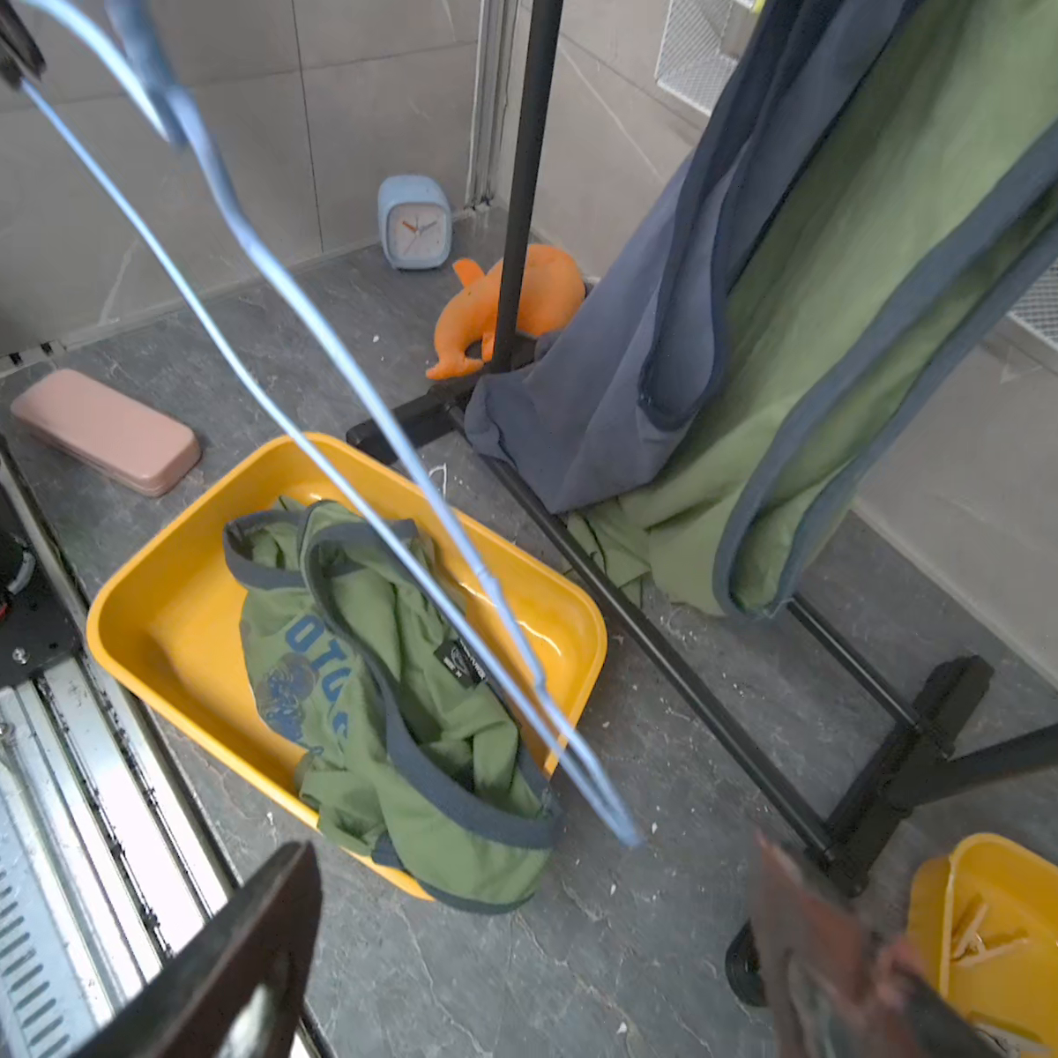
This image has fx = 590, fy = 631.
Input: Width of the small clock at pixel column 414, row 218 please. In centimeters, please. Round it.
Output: 9 centimeters
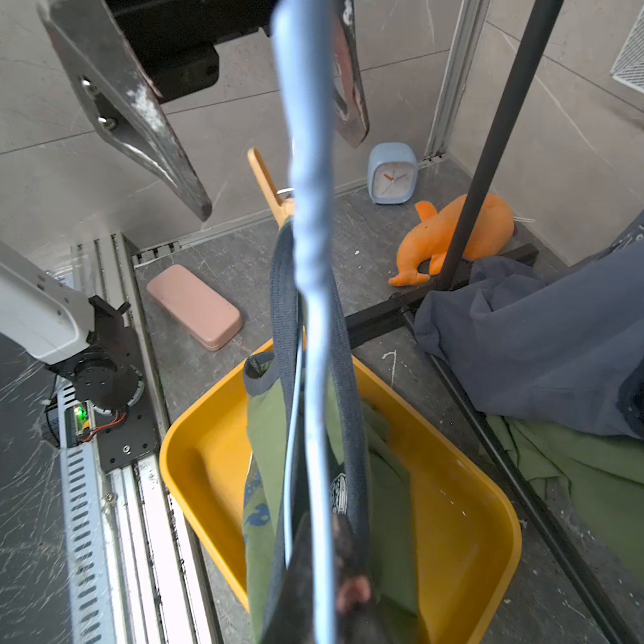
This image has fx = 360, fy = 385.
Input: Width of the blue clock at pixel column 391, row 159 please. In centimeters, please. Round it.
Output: 9 centimeters
